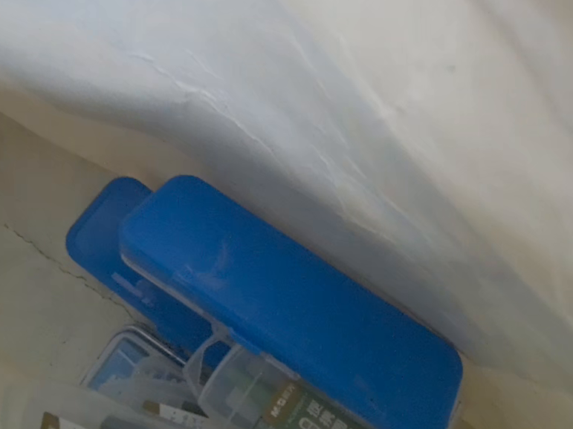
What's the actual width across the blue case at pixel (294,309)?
4.6 centimetres
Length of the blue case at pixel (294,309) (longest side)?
15.8 centimetres
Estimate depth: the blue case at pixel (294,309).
21.2 centimetres
